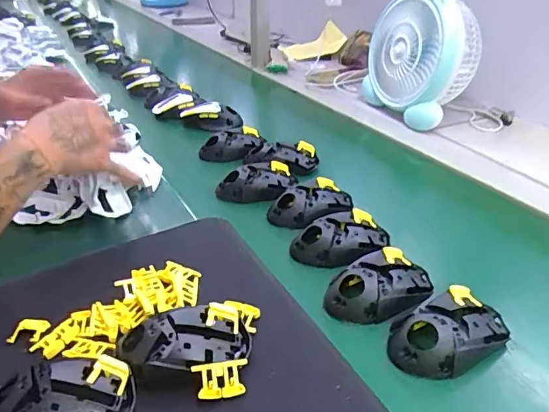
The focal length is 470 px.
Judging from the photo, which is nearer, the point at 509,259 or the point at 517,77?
the point at 509,259

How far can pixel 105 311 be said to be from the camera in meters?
0.446

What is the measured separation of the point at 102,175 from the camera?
664mm

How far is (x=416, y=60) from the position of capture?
34.57 inches

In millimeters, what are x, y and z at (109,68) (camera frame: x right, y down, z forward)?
(-431, -360, 1203)

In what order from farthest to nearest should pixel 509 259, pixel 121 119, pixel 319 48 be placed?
pixel 319 48, pixel 121 119, pixel 509 259

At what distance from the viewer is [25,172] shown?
48.3 cm

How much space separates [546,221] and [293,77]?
712 mm

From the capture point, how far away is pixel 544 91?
1.722m

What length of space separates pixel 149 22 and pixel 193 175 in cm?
118.0

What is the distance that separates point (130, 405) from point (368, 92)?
83.8 cm

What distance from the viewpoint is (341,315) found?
0.463 meters

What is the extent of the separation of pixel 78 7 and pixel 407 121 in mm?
1391

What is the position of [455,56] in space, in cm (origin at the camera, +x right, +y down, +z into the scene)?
(31.3, -25.8, 82.0)

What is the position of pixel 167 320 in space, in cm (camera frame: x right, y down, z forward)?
(-9.5, 10.2, 41.4)

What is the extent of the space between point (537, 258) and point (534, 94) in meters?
1.211

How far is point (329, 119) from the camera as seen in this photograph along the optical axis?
43.72 inches

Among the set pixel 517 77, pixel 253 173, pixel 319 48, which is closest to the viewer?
pixel 253 173

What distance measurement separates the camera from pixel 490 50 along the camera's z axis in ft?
5.316

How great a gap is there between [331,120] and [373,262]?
2.170ft

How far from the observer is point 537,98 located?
1722 mm

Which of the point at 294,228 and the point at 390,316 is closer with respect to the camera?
the point at 390,316

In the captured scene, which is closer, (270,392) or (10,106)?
(270,392)
